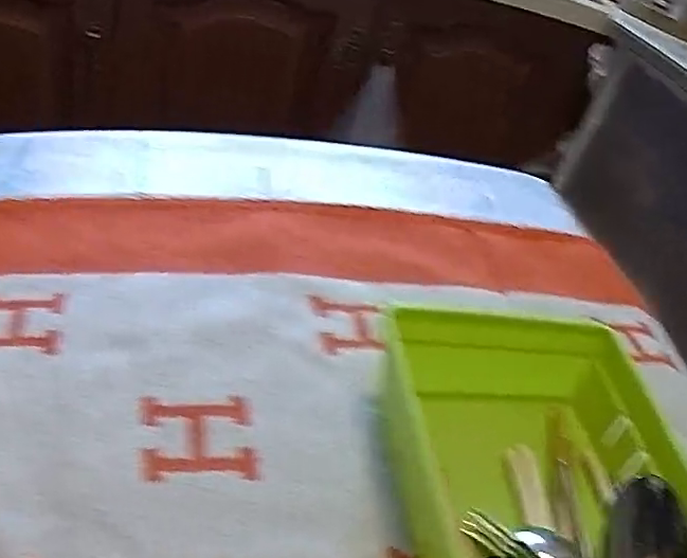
Of the spot at (x=3, y=287) and the spot at (x=55, y=24), the camera is farther from the spot at (x=55, y=24).
In this image, the spot at (x=61, y=60) is behind the spot at (x=610, y=387) by roughly 22 inches.
Of the two, the spot at (x=496, y=419) and the spot at (x=1, y=438), the farther is the spot at (x=496, y=419).
The spot at (x=46, y=6) appears at a camera distance of 31 inches.
The estimated distance from the spot at (x=3, y=287) to the spot at (x=496, y=419) is 10 inches.
distance from the spot at (x=61, y=60) to the spot at (x=46, y=6) is roughly 3 inches
